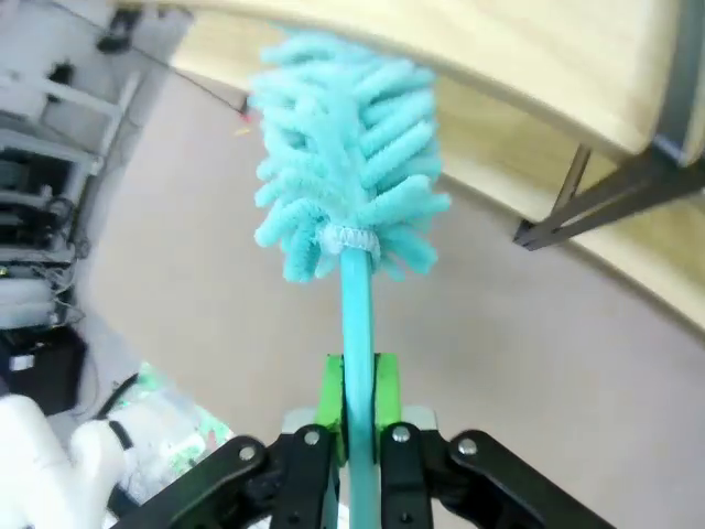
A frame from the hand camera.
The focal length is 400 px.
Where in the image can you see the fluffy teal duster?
<347, 164>
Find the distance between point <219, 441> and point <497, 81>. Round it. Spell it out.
Seventy-six centimetres
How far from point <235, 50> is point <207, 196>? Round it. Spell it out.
Twenty-four centimetres
